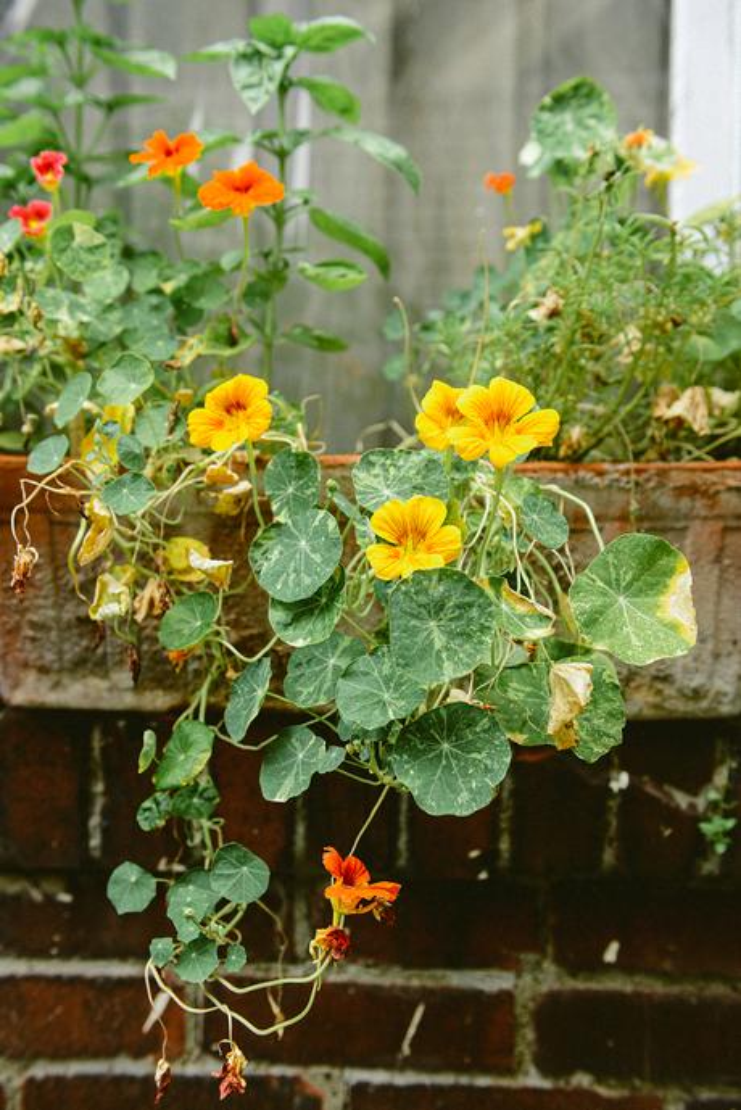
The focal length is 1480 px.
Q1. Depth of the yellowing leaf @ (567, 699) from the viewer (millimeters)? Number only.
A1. 852

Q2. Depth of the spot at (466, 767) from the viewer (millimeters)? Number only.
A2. 875

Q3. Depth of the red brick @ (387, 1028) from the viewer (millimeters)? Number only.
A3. 1127

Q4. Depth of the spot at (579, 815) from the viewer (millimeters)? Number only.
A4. 1098

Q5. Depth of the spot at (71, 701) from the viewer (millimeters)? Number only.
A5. 1072

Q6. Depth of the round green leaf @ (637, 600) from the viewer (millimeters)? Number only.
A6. 896

